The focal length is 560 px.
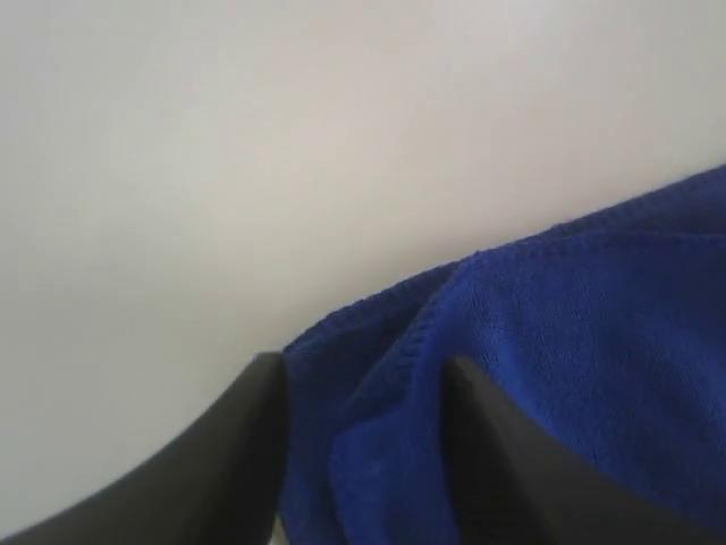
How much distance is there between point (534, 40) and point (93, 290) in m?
0.174

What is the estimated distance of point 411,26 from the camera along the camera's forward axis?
0.202 meters

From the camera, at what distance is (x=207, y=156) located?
7.65 inches

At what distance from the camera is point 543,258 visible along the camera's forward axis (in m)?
0.170

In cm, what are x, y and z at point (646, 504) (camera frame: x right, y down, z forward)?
(3.4, 3.1, 6.8)

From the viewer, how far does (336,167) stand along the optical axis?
19.2 centimetres

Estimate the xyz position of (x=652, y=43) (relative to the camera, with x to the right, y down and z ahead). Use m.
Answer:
(0.103, -0.072, 0.199)

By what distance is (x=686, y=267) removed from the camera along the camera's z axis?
0.553 ft

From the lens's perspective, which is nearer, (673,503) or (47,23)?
(673,503)

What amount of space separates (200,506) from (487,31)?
0.606 feet

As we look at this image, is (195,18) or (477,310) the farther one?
(195,18)

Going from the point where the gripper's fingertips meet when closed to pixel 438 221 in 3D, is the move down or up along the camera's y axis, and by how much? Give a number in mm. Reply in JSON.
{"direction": "up", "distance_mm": 43}

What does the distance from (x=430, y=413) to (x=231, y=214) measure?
0.092 meters

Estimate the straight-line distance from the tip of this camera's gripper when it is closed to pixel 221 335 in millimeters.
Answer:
76

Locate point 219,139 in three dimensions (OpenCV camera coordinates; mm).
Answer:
(-50, -38, 196)

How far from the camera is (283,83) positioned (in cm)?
20.0

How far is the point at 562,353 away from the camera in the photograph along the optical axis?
0.164m

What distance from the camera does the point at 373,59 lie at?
200mm

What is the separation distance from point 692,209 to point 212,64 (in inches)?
6.60

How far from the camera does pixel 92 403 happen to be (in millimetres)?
176

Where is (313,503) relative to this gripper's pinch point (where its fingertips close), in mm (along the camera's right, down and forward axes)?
(-14, 35, 31)

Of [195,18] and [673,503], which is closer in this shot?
[673,503]

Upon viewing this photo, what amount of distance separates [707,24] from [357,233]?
0.146 m

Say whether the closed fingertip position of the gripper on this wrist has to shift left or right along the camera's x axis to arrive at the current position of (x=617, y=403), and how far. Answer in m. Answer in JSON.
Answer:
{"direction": "right", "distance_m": 0.072}

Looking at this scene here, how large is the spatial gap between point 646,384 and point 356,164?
0.112 m
